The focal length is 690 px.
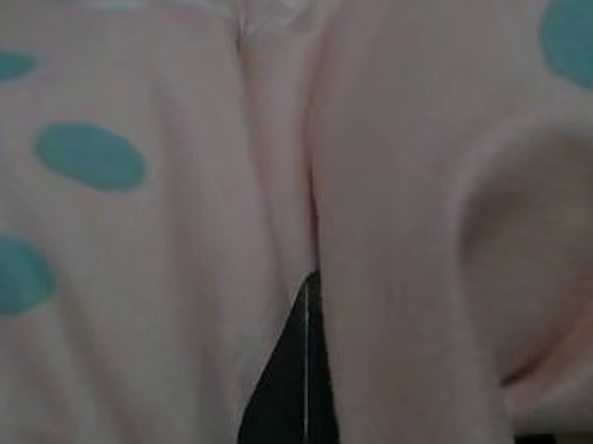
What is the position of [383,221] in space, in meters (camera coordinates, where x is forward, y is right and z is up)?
(0.075, 0.009, 0.000)

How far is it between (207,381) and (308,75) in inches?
2.26

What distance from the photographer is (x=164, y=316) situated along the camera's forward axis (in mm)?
96

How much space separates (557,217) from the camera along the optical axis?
6.8 centimetres

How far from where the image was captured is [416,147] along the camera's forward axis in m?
0.075

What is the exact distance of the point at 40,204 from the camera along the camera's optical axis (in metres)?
0.102

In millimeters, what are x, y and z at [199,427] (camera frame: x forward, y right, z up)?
(89, -12, -26)

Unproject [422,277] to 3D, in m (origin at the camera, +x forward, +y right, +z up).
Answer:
(0.068, 0.012, -0.005)

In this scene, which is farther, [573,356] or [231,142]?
[231,142]

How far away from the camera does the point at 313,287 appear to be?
3.42 inches

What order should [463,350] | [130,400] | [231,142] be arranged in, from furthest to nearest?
[231,142] → [130,400] → [463,350]

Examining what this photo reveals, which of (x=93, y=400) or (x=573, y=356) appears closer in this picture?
(x=573, y=356)

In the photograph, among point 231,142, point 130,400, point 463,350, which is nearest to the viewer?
point 463,350

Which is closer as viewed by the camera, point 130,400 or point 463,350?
point 463,350

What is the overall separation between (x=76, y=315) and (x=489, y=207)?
5.8 centimetres

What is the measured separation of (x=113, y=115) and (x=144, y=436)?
0.171 feet

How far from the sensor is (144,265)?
3.92 inches

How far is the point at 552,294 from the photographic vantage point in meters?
0.068

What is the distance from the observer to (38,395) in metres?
0.091

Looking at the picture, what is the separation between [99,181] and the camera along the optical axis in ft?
0.346

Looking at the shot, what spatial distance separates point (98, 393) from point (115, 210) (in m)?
0.027

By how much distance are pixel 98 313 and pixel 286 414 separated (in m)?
0.034
